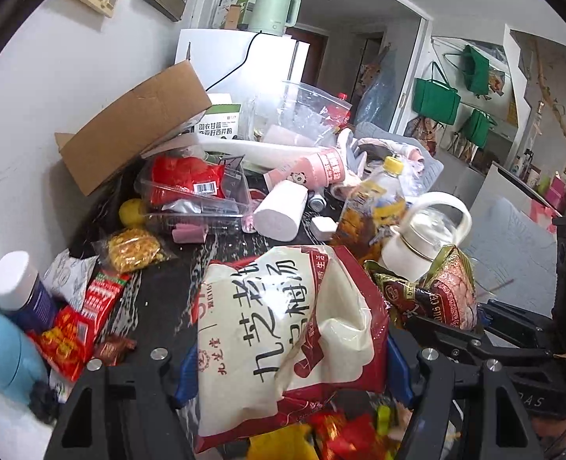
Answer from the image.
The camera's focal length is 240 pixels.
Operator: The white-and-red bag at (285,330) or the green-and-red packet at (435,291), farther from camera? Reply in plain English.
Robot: The green-and-red packet is further away.
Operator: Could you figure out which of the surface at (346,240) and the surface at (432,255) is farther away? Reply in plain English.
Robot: The surface at (346,240) is further.
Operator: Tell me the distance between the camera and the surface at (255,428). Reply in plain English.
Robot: Around 6.3cm.
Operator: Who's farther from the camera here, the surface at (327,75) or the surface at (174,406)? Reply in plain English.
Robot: The surface at (327,75) is further away.
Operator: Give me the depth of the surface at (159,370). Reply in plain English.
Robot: 6.2cm from the camera.
